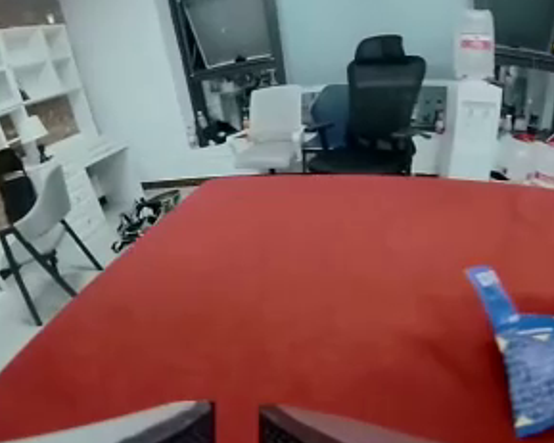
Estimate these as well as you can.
Order the spot at (x=192, y=213) and the spot at (x=62, y=367) by distance to the camera: which is closest?
spot at (x=62, y=367)

I want to know how far the spot at (x=367, y=198) is from the spot at (x=351, y=192). Answer in centimeters. Digits only.
3.3

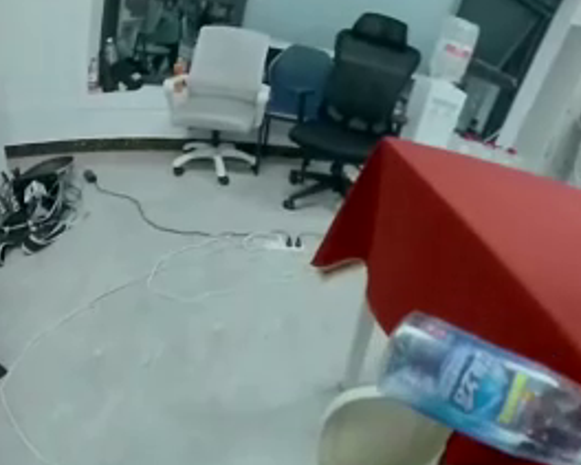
Order the spot at (x=489, y=120) and the spot at (x=452, y=27) by distance to the camera: which is closest?
spot at (x=452, y=27)

I want to know how far the spot at (x=465, y=296) is from the spot at (x=496, y=219). Answer in centimeters. Digits only.
12.6

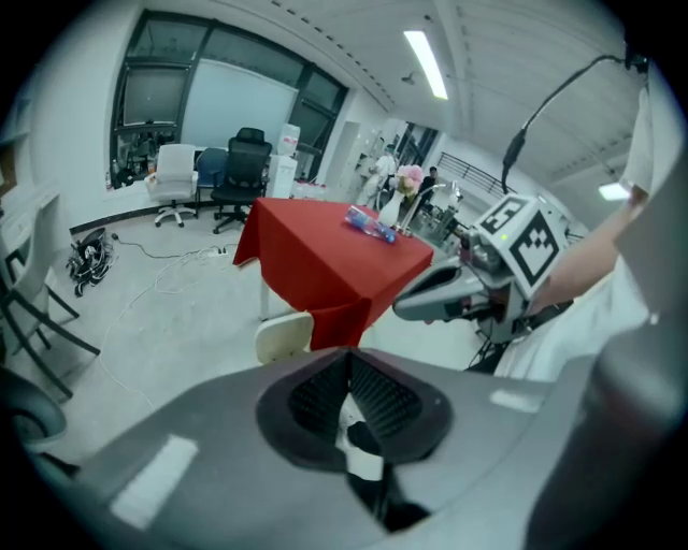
Order the spot at (x=438, y=315) and the spot at (x=425, y=130) by distance to the camera: which is closest?
spot at (x=438, y=315)

I want to know how far the spot at (x=425, y=130) is from the spot at (x=359, y=158). Answer in centimeters. Digits only.
464.1

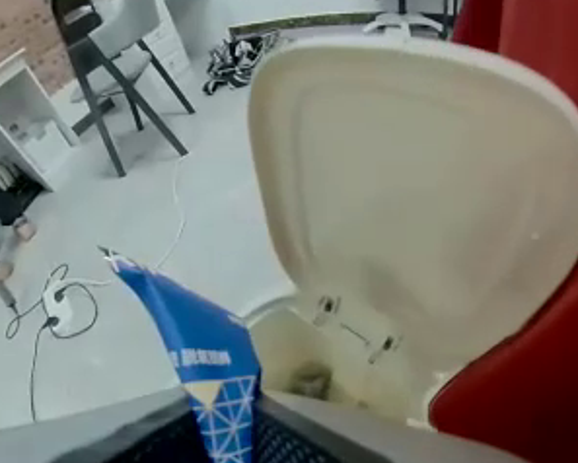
Order the spot at (x=143, y=222) and the spot at (x=366, y=47) by distance to the camera: which is closest?
spot at (x=366, y=47)

I want to know how far the spot at (x=143, y=222) is from the spot at (x=292, y=333). Answer in centimeters. Digits only.
91.5

